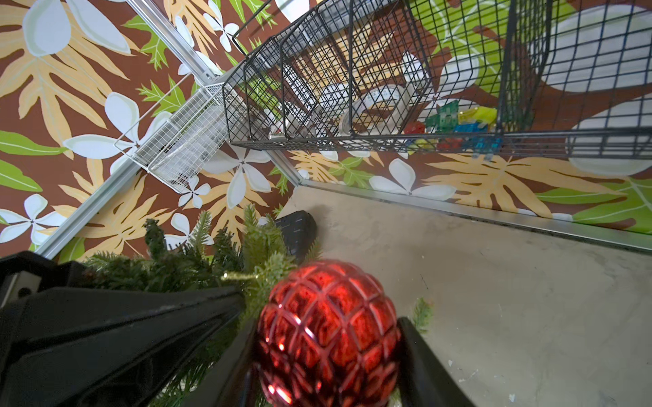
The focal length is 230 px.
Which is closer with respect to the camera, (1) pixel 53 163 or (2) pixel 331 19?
(2) pixel 331 19

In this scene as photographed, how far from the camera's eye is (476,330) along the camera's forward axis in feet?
1.118

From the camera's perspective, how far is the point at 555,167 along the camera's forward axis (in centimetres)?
31.6

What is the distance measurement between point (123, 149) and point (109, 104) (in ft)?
0.323

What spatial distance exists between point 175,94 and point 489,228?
31.42 inches

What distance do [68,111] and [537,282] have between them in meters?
0.933

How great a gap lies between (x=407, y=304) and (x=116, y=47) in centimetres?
82.3

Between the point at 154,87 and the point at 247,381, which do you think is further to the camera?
the point at 154,87

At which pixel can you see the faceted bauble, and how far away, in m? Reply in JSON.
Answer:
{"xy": [327, 331], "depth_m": 0.068}

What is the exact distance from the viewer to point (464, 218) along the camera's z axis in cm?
44.7

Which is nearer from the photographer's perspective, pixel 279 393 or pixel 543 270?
pixel 279 393

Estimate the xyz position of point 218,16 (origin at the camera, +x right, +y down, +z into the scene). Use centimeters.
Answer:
(-20.9, -34.2, 44.8)

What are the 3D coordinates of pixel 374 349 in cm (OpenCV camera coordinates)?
(1.5, 4.1, 6.9)

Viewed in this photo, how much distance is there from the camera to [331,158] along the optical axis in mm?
655

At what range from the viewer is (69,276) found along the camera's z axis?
0.125m

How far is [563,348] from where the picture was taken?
0.939ft

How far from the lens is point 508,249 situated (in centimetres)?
37.8

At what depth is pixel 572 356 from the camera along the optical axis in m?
0.278
